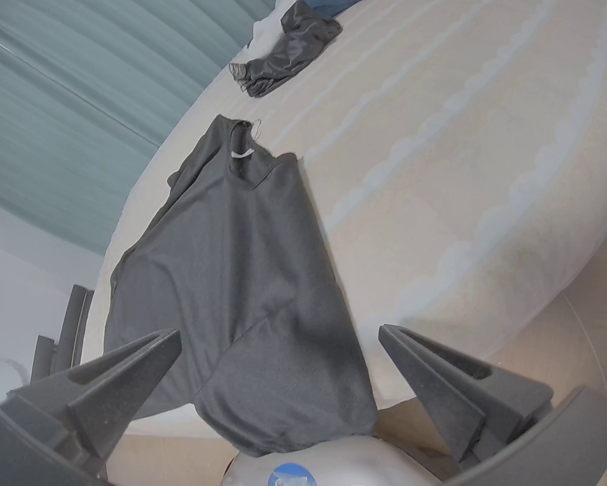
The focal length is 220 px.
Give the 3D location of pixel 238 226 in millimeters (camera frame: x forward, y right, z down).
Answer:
(213, -66, -16)

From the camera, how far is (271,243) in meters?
0.179

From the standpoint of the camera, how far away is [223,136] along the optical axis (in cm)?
33.7

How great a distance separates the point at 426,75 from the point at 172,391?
0.403m

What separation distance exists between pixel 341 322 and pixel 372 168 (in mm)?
108

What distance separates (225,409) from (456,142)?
0.834ft

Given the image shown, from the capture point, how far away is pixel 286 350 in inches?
5.17

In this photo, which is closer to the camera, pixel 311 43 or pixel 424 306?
pixel 424 306

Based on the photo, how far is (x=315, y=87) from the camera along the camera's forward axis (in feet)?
0.809

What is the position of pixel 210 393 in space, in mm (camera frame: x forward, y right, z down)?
(155, -74, 129)

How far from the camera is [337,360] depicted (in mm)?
116

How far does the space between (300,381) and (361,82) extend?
272 millimetres

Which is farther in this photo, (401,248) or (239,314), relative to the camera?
(239,314)

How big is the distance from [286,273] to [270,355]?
0.188 feet

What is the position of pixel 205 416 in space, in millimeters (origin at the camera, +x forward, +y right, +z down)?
(150, -79, 153)

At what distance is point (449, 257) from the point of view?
105mm

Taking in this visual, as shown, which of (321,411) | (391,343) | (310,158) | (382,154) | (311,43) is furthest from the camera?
(311,43)

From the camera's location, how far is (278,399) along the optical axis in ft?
0.410

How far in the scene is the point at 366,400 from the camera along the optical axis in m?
0.104

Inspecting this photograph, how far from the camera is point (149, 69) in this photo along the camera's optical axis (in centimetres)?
96.4

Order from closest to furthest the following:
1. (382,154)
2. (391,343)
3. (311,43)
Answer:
1. (391,343)
2. (382,154)
3. (311,43)

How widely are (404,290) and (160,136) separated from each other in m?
1.871

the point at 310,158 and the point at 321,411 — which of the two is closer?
the point at 321,411
